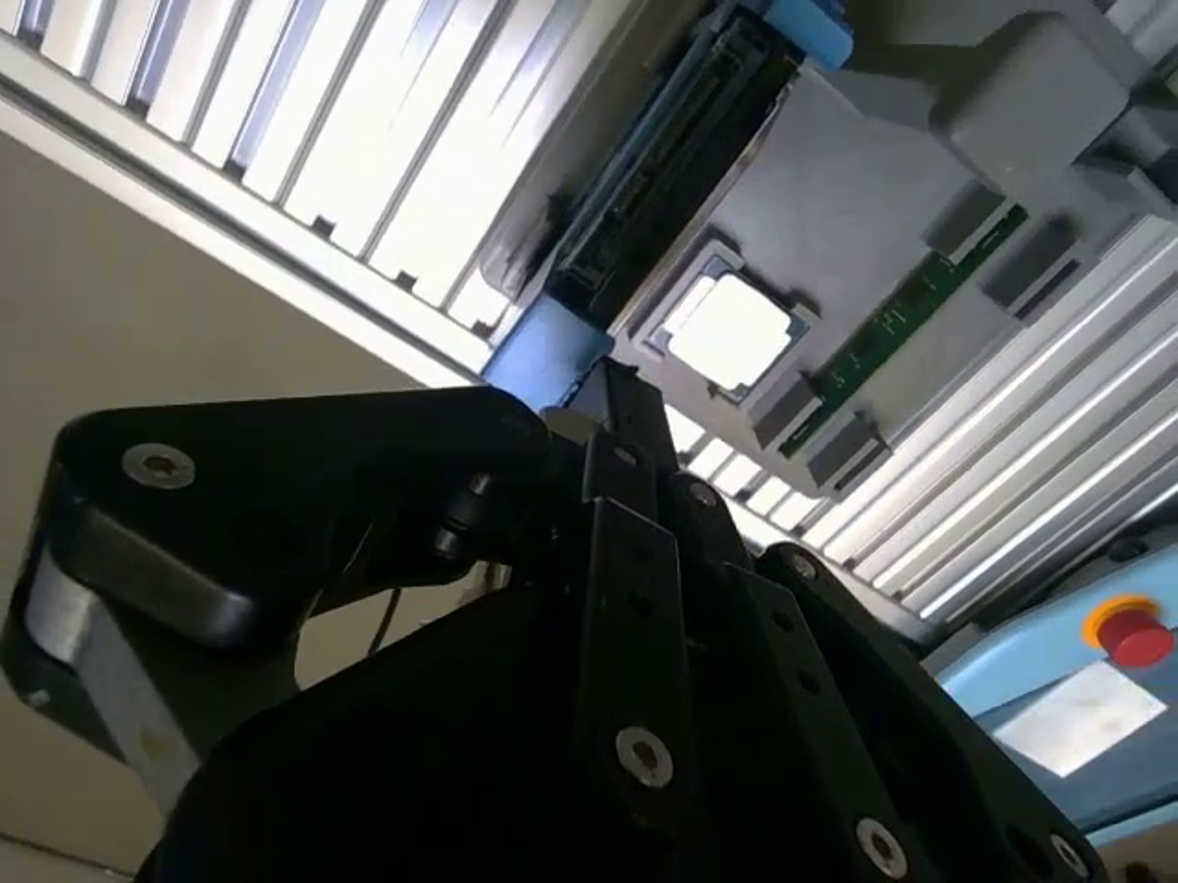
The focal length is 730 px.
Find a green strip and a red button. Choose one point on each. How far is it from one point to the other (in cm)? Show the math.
Green strip: pixel (939, 276), depth ≈ 29.5 cm
Red button: pixel (1134, 639), depth ≈ 35.2 cm
Gap in the image plane ≈ 20.6 cm
Depth gap = 35.2 − 29.5 = 5.7 cm
Total distance = √(gap in the image plane² + depth gap²) = √(20.6² + 5.7²) = 21.4 cm
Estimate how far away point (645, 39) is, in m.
0.271
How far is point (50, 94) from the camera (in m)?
0.294
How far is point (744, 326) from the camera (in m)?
0.312
